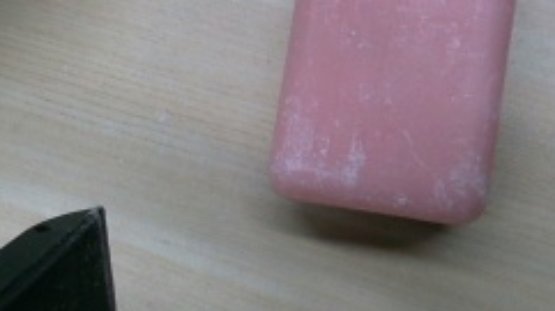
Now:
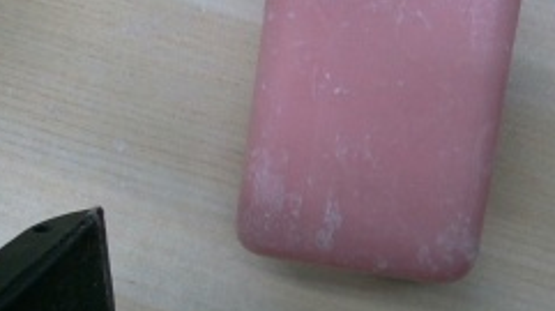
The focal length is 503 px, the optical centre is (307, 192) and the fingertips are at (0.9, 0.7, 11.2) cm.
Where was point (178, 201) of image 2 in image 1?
[212, 166]
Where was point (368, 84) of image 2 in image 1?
[388, 40]
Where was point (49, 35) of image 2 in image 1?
[104, 21]
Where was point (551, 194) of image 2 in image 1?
[554, 159]
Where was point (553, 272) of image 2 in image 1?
out of view
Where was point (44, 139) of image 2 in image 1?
[93, 110]
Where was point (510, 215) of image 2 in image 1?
[517, 178]
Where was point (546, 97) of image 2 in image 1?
[547, 71]
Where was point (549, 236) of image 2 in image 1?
[554, 197]
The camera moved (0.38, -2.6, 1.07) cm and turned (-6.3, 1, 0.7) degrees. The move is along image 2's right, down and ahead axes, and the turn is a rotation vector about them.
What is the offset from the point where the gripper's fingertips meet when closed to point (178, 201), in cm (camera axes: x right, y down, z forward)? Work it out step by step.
In image 1: (212, 166)
Lens distortion: small
Corrected for the turn = (212, 166) rotated by (6.3, -1, -0.7) degrees = (201, 111)
Shift in y = 111 − 201 = -90 px
Pixels from centre = 111 − 192 = -81 px
Depth = (focal length × move down − pixels from centre × move ahead) / shift = (503 × (-2.6) − (-81) × 1.07) / (-90) = (-1307.8 − (-86.67)) / (-90) = -1221.13 / (-90) = 13.6 cm
Right of the camera = (x − centre x) × depth / focal length = (178 − 307) × 13.6 / 503 = -3.5 cm
Down from the camera = (y − centre y) × depth / focal length = (201 − 192) × 13.6 / 503 = 0.2 cm
Offset = (right, down, depth) − fingertips = (-3.5, 0.2, 13.6) − (0.9, 0.7, 11.2) = (-4.4, -0.5, 2.4) cm
Between the fingers? no
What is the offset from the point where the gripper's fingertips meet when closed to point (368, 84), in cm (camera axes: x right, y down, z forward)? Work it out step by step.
In image 1: (388, 40)
Lens distortion: small
Corrected for the turn = (388, 40) rotated by (6.3, -1, -0.7) degrees = (380, -23)
Shift in y = -23 − 84 = -107 px
Pixels from centre = -23 − 192 = -215 px
Depth = (focal length × move down − pixels from centre × move ahead) / shift = (503 × (-2.6) − (-215) × 1.07) / (-107) = (-1307.8 − (-230.05)) / (-107) = -1077.75 / (-107) = 10.1 cm
Right of the camera = (x − centre x) × depth / focal length = (368 − 307) × 10.1 / 503 = 1.2 cm
Down from the camera = (y − centre y) × depth / focal length = (84 − 192) × 10.1 / 503 = -2.2 cm
Offset = (right, down, depth) − fingertips = (1.2, -2.2, 10.1) − (0.9, 0.7, 11.2) = (0.3, -2.9, -1.1) cm
Between the fingers? no
